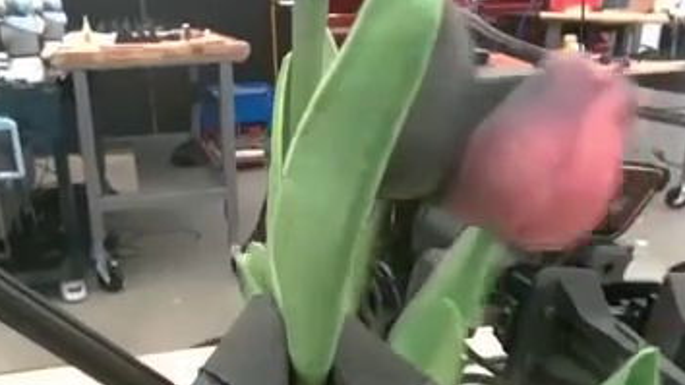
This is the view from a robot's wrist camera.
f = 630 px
Next: point (x=190, y=331) or point (x=680, y=153), which is closer to the camera?
Point (x=190, y=331).
Next: point (x=14, y=103) or point (x=171, y=366), which is closer to the camera?
Point (x=171, y=366).
Next: point (x=101, y=283) or point (x=614, y=285), which is closer to the camera?
Point (x=614, y=285).
